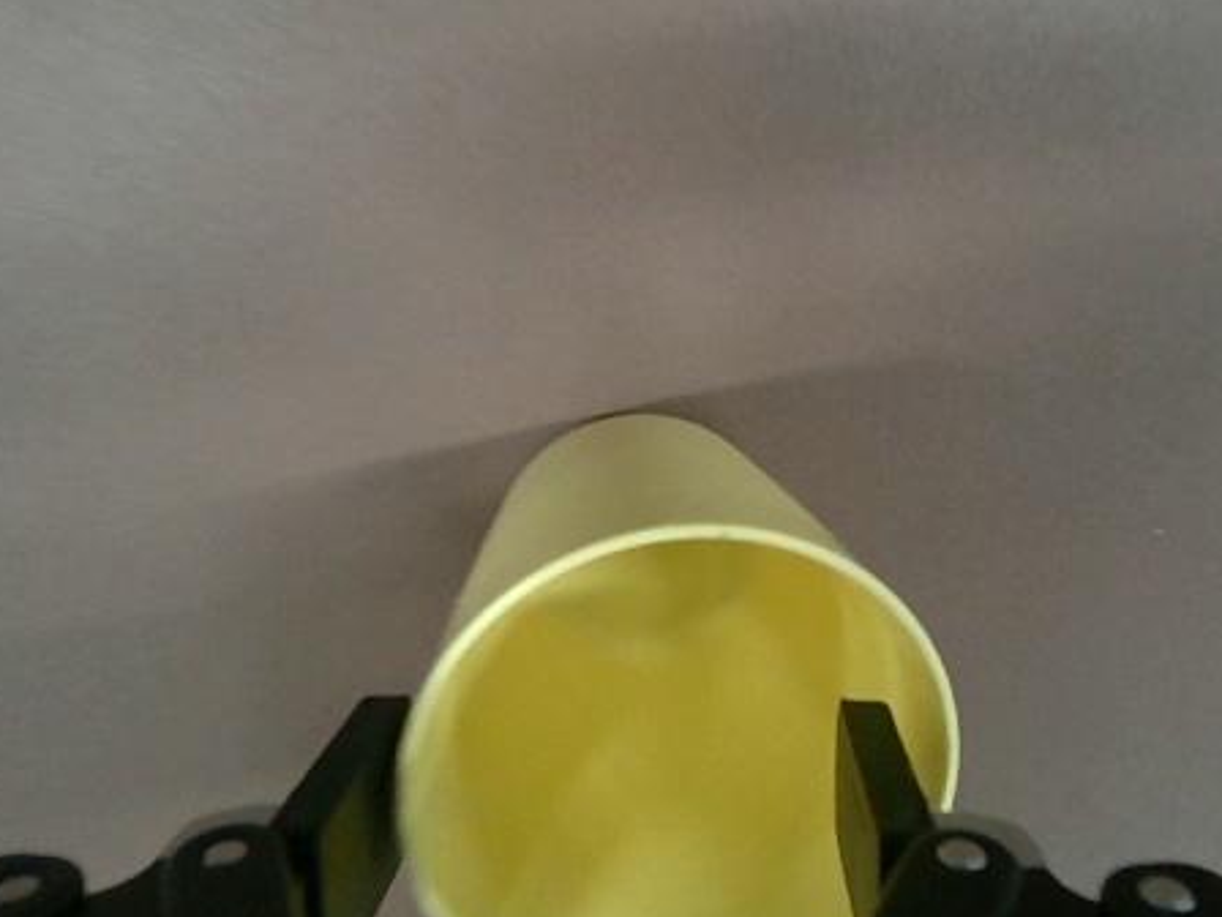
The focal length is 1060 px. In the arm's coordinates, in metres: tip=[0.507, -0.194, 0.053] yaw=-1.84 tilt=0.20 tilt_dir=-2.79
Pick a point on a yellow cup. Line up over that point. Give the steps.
Yellow cup: at (620, 743)
Spot straight below the gripper: (607, 632)
Offset right in the image ≈ 0.001 m
Offset up in the image ≈ -0.009 m
Image right, in the arm's axes = (cos(yaw), sin(yaw)) = (cos(-1.84), sin(-1.84)) = (-0.266, -0.964)
Image up, in the arm's axes = (-sin(yaw), cos(yaw)) = (0.964, -0.266)
Move = offset right * image right + offset up * image up = 0.001 * (-0.266, -0.964) + (-0.009) * (0.964, -0.266) = (-0.009, 0.001) m
New position = tip + move = (0.507, -0.194) + (-0.009, 0.001) = (0.498, -0.193) m
Length of the move = sqrt((-0.009)^2 + 0.001^2) = 0.009 m
Lined up before moving (within 0.02 m)? 0.009 < 0.02, so yes
